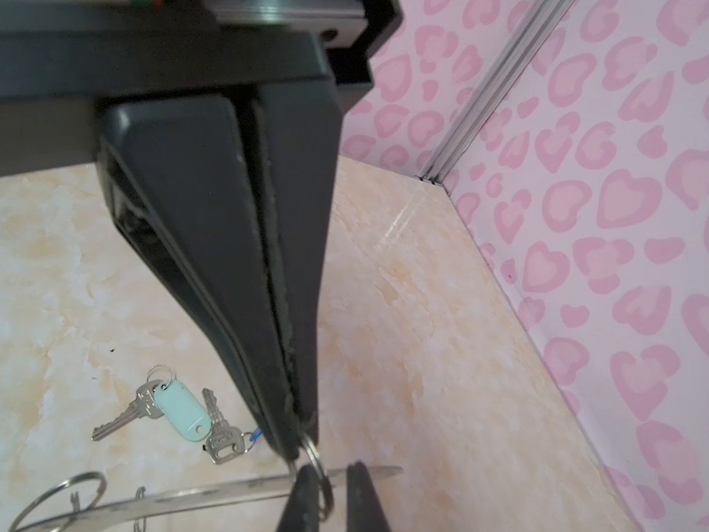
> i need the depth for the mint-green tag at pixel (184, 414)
275 millimetres
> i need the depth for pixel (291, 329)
86 millimetres
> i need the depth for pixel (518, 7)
627 millimetres
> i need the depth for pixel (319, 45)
80 millimetres
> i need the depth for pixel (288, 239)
81 millimetres
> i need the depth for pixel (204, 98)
66 millimetres
